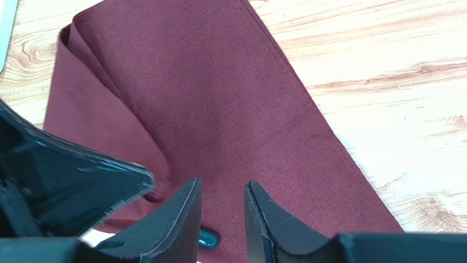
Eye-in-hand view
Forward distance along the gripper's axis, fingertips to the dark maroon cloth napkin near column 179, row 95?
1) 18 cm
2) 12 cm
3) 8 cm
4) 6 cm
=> 1
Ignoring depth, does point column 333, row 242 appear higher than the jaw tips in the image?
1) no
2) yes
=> 1
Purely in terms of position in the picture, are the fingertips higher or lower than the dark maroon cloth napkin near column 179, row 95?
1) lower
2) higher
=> 1
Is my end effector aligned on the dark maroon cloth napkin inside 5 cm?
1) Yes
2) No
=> 2
